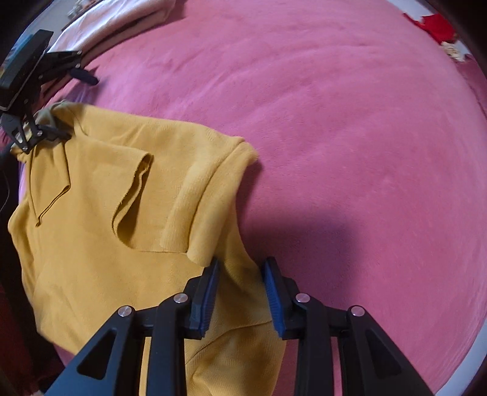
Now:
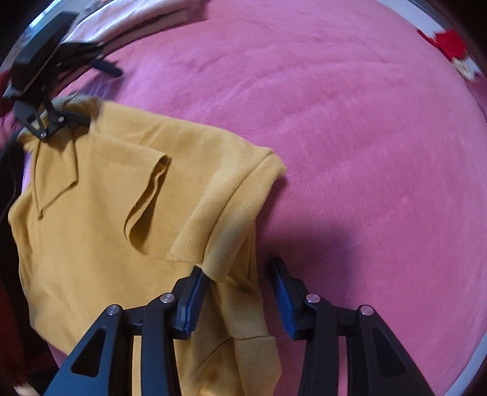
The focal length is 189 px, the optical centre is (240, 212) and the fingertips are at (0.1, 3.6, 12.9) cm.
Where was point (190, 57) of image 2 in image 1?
[168, 57]
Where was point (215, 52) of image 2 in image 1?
[191, 50]
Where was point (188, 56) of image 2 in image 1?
[165, 57]
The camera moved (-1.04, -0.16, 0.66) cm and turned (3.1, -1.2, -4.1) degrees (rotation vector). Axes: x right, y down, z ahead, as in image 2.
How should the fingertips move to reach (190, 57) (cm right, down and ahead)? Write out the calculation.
Match in image 1: (168, 57)
Lens distortion: too large to triangulate
Depth ≈ 13.9 cm
Right of the camera ≈ -5.0 cm
Down from the camera ≈ -15.9 cm
Offset = (right, down, depth) - fingertips = (-5.0, -15.9, 13.9) - (0.1, 3.6, 12.9) = (-5.1, -19.5, 1.0) cm
If I closed now, would that point be between the fingertips? no
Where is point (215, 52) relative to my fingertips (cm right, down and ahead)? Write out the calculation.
Match in image 1: (191, 50)
Lens distortion: too large to triangulate
Depth ≈ 13.5 cm
Right of the camera ≈ -2.4 cm
Down from the camera ≈ -15.8 cm
Offset = (right, down, depth) - fingertips = (-2.4, -15.8, 13.5) - (0.1, 3.6, 12.9) = (-2.5, -19.4, 0.6) cm
If I closed now, would that point be between the fingertips? no
